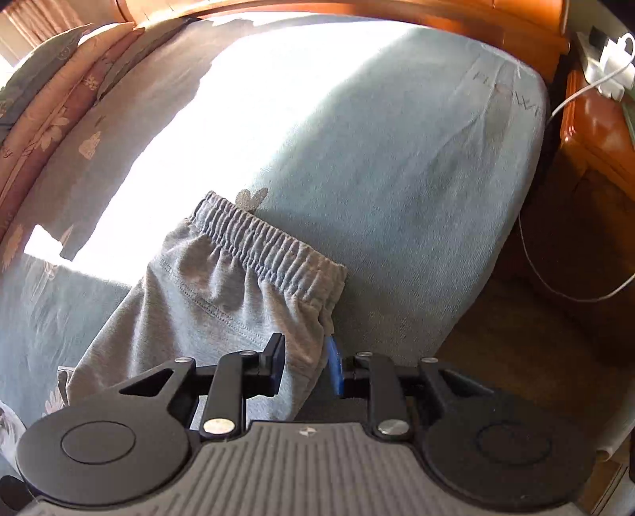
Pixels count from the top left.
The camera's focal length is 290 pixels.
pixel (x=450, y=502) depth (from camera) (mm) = 35
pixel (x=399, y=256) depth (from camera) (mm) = 221
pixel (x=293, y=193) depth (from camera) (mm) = 271
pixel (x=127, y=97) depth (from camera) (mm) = 528
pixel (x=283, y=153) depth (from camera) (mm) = 294
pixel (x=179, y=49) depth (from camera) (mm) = 550
